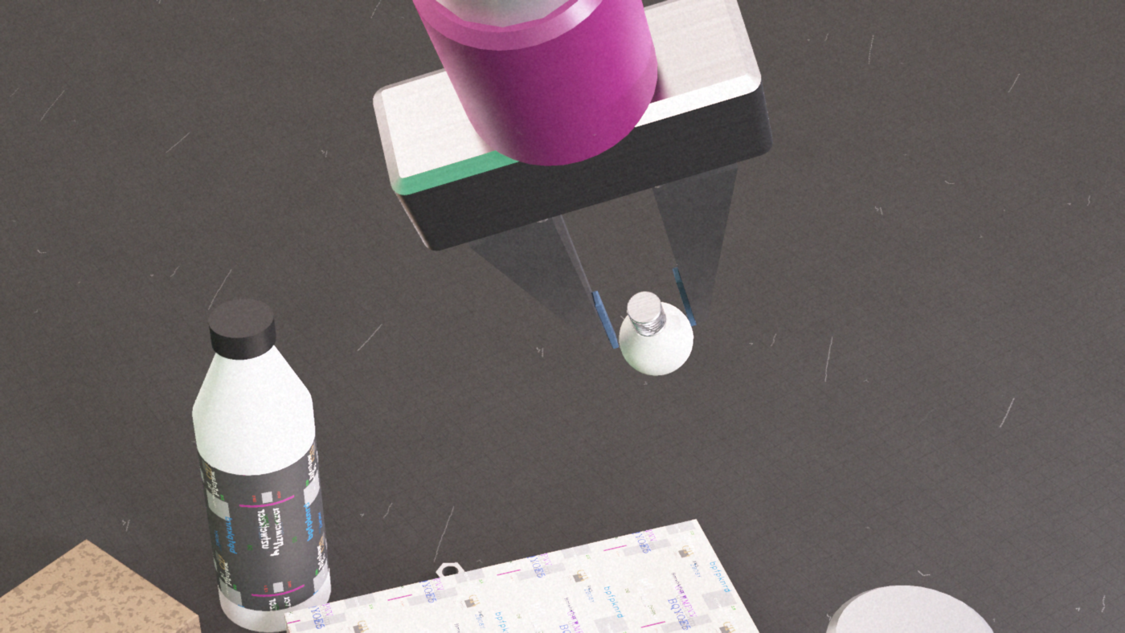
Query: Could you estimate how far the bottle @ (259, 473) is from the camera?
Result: 93.5 cm
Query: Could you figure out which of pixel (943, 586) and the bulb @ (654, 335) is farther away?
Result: pixel (943, 586)
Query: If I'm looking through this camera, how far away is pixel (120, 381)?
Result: 116.0 cm
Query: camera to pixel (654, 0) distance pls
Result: 153.3 cm
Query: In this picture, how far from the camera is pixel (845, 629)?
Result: 84.9 cm
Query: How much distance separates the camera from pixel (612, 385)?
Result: 115.6 cm
